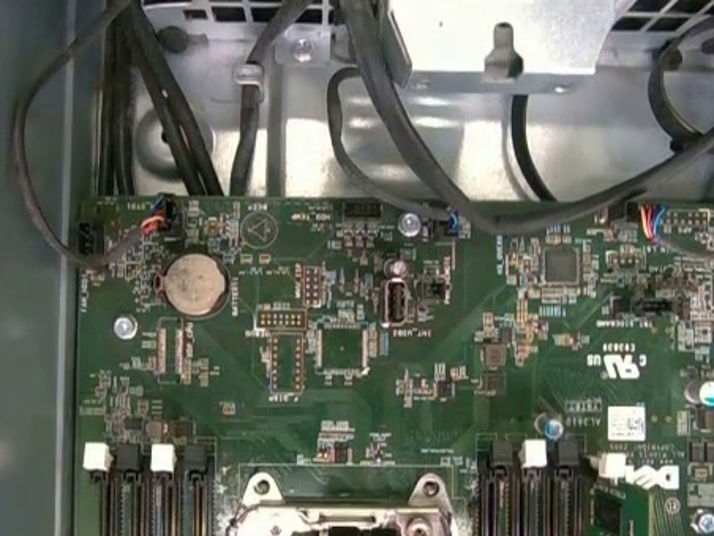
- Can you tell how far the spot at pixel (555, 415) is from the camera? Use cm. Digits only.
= 21.0
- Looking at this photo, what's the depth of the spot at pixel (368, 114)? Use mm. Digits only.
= 232
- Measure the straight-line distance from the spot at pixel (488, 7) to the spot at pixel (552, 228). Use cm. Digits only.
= 9.9
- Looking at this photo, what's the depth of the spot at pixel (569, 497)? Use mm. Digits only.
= 203
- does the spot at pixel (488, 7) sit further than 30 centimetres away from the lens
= no
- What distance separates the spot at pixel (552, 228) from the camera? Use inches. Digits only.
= 8.6
